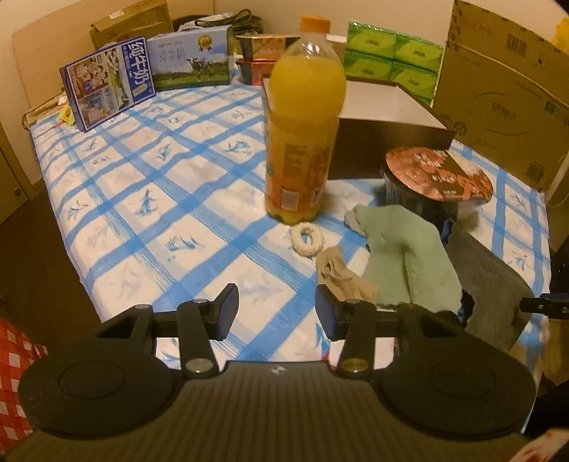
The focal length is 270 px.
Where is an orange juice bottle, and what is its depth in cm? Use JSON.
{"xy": [304, 142], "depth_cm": 28.8}
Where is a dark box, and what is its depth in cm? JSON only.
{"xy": [384, 142], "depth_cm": 39.6}
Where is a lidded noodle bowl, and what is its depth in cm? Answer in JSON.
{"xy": [439, 178], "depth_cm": 33.3}
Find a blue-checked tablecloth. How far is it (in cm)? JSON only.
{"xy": [160, 199], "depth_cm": 41.0}
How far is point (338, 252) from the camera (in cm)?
32.6
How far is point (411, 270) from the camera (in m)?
0.277
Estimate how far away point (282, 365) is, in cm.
6.1
